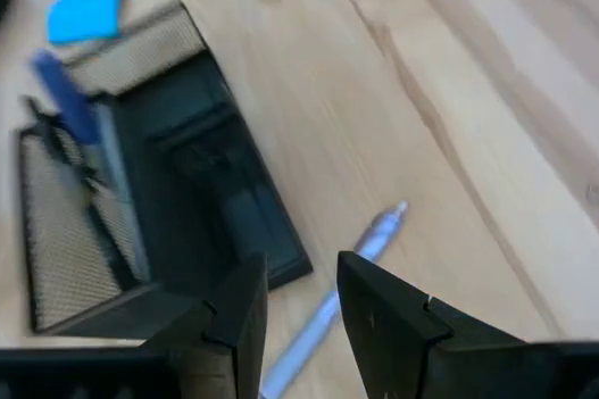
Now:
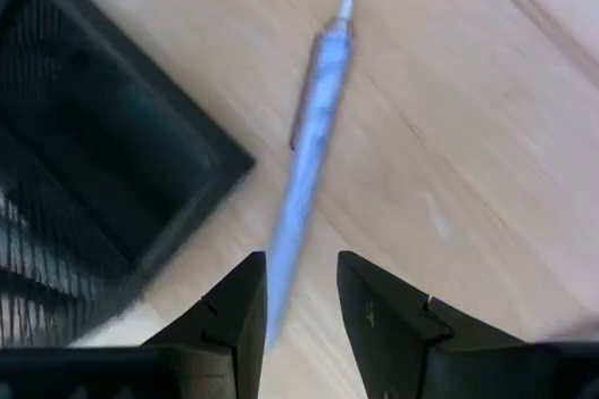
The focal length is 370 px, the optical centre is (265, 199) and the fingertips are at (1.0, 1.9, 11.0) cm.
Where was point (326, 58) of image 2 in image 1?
[382, 228]
